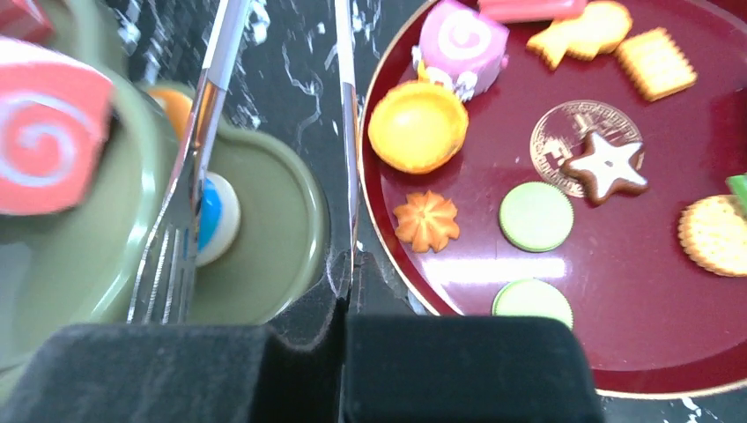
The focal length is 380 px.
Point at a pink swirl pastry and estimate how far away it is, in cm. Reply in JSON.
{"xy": [55, 92], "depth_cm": 13.2}
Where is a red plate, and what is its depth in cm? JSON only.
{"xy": [660, 330], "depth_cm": 21.9}
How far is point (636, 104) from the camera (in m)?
0.257
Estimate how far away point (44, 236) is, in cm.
14.6
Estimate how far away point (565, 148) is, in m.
0.256
